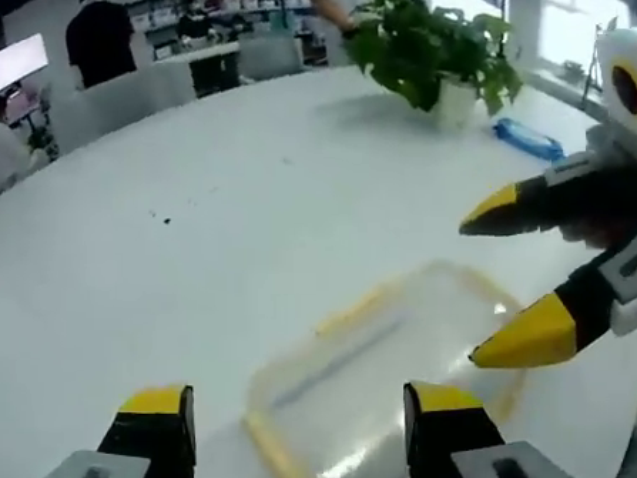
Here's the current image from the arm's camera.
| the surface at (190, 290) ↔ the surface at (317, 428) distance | 181 millimeters |
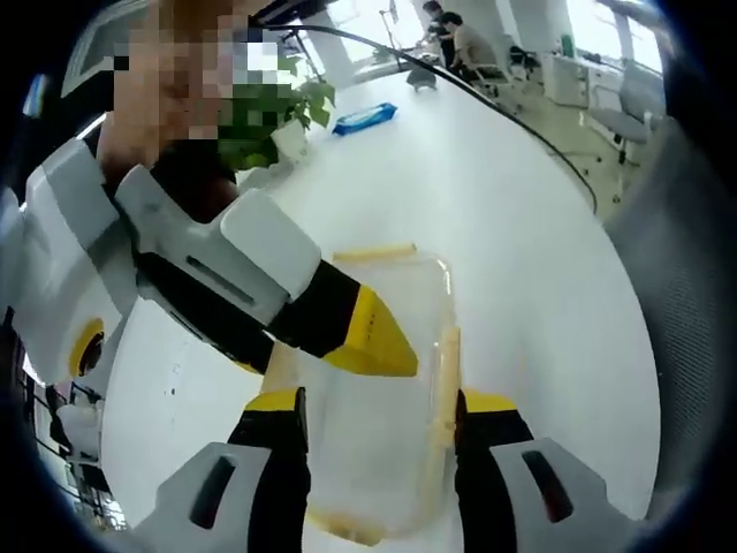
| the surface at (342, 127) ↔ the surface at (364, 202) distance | 383 millimeters |
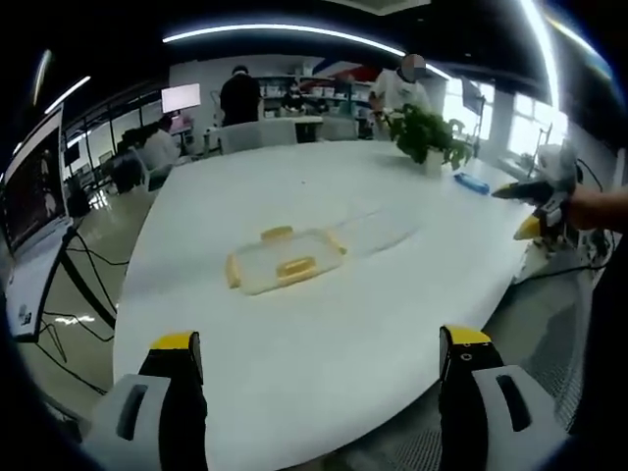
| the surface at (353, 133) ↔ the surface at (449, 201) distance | 2458 millimeters |
